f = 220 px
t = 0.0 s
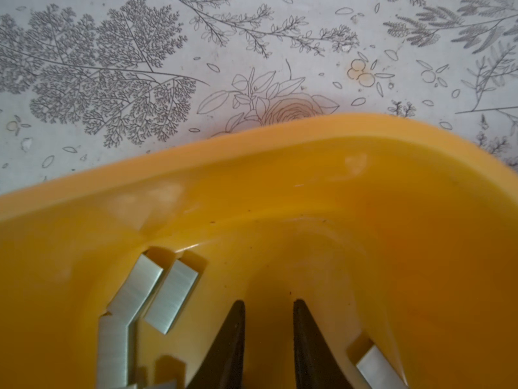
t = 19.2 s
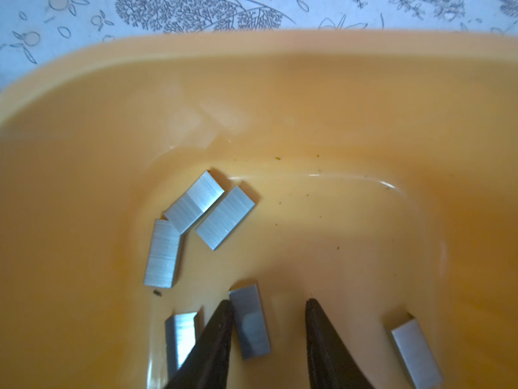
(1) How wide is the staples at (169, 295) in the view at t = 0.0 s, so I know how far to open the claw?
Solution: 1.2 cm
